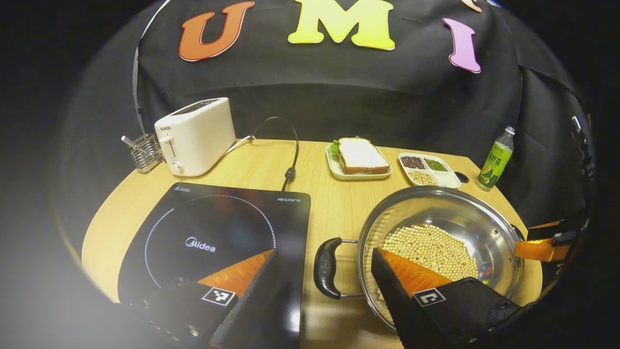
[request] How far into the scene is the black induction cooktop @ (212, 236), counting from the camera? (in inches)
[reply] 7 inches
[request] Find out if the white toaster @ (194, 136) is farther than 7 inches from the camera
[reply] Yes
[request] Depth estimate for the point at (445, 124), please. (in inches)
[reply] 20 inches
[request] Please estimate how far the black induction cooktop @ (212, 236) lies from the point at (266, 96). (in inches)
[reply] 19 inches
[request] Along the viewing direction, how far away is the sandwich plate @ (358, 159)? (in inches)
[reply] 15 inches
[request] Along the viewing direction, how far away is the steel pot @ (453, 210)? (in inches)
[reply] 9 inches
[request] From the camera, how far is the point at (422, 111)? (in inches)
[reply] 20 inches
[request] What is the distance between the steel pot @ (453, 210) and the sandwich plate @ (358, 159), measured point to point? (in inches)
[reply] 9 inches
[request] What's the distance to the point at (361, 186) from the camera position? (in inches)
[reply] 14 inches
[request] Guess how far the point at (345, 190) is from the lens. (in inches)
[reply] 14 inches
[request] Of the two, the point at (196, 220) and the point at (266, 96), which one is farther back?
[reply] The point at (266, 96)
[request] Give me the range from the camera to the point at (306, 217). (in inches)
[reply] 9 inches
